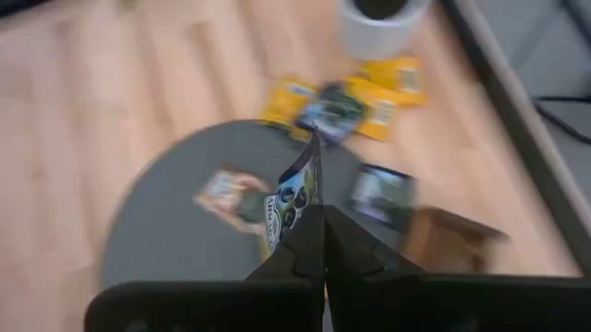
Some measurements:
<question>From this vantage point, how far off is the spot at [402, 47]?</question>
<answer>The z-distance from the camera to the spot at [402, 47] is 37.2 cm.</answer>
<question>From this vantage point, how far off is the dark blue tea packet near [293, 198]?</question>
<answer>The z-distance from the camera to the dark blue tea packet near [293, 198] is 13.7 cm.</answer>
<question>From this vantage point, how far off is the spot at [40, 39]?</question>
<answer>The z-distance from the camera to the spot at [40, 39] is 44.5 cm.</answer>
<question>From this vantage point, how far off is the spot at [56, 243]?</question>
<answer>The z-distance from the camera to the spot at [56, 243] is 37.7 cm.</answer>
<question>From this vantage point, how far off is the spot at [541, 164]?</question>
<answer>The z-distance from the camera to the spot at [541, 164] is 32.5 cm.</answer>
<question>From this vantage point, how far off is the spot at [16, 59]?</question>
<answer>The z-distance from the camera to the spot at [16, 59] is 44.2 cm.</answer>
